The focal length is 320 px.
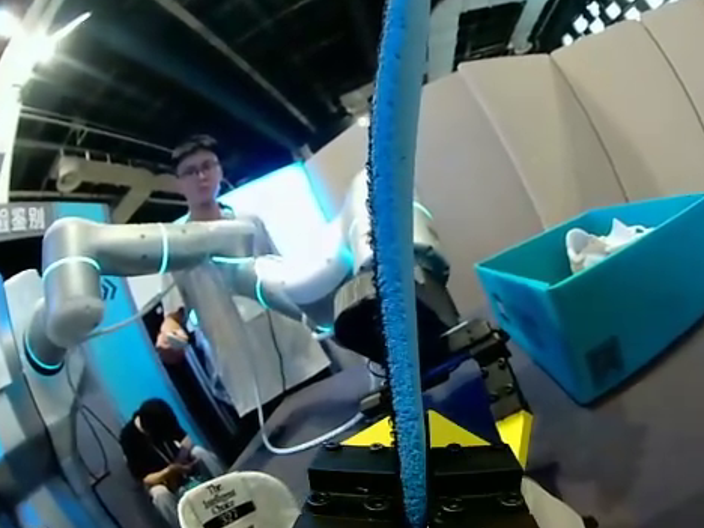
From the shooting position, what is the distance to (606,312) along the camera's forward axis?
0.751 ft

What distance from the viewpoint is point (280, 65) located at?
4.35m

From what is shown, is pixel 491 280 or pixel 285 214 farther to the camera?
pixel 285 214

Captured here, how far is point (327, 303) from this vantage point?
400mm

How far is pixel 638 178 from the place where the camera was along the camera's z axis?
137.2 centimetres

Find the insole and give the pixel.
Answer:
[399, 227]

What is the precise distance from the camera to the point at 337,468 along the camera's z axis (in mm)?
71

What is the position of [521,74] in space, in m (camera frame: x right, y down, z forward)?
(0.970, -1.236, 1.525)

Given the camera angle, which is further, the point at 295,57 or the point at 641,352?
the point at 295,57

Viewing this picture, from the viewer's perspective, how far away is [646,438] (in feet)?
0.47

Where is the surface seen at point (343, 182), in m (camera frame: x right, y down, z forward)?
(-0.065, -0.524, 2.014)

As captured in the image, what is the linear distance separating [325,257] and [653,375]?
0.41 metres

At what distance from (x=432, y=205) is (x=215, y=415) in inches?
96.93

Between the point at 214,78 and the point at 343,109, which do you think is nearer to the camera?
the point at 214,78

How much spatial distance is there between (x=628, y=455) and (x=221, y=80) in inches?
205.39

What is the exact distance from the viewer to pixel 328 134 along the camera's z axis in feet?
18.48

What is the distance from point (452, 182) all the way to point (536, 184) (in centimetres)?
48.3

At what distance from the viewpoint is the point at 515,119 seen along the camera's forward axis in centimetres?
151.9
